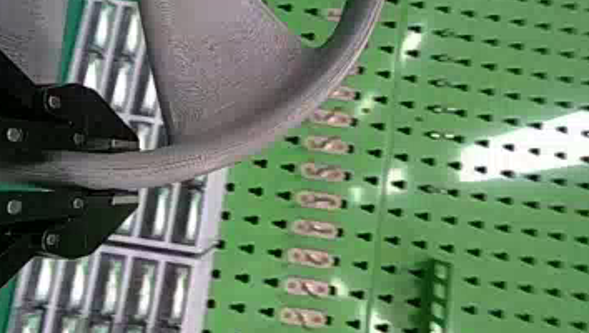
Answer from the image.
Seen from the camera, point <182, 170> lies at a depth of 13 cm.
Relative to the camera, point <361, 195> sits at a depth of 64 cm.
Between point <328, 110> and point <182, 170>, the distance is 54 cm.
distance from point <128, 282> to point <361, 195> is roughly 39 cm
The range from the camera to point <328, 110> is 66 cm.
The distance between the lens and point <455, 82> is 68 cm.
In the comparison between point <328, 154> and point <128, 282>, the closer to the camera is point <128, 282>.
